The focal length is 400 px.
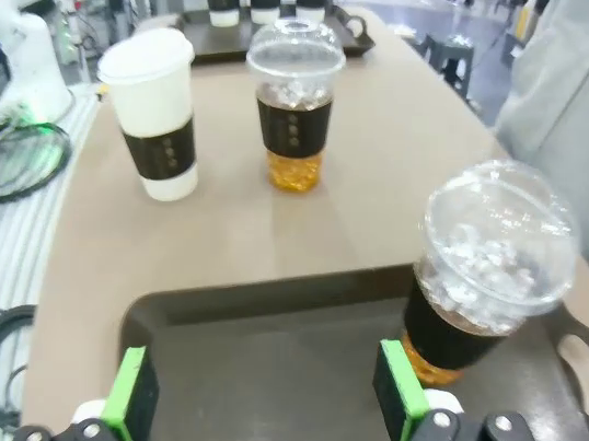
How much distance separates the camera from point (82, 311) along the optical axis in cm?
32.3

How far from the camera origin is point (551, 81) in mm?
440

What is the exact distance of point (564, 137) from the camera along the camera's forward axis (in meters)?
0.444

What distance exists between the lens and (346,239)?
0.393m

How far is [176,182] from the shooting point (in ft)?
1.339

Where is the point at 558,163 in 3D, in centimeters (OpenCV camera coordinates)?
(36.6, -8.2, 46.3)

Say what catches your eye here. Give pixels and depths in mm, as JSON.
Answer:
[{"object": "tray", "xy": [286, 374], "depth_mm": 290}]

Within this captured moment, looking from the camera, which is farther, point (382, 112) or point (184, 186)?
point (382, 112)

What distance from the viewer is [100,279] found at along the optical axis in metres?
0.348

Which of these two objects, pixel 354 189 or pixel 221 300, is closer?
pixel 221 300

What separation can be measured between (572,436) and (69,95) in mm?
1109

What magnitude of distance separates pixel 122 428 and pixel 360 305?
272 mm

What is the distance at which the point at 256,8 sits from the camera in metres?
0.790

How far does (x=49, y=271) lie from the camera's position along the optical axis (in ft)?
1.147

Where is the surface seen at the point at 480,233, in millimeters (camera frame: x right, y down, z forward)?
(89, 6, 178)

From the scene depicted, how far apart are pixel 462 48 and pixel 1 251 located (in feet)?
7.959

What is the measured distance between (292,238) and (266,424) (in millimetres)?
185

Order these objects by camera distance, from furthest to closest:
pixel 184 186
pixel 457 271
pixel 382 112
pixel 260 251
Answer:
pixel 382 112
pixel 184 186
pixel 260 251
pixel 457 271
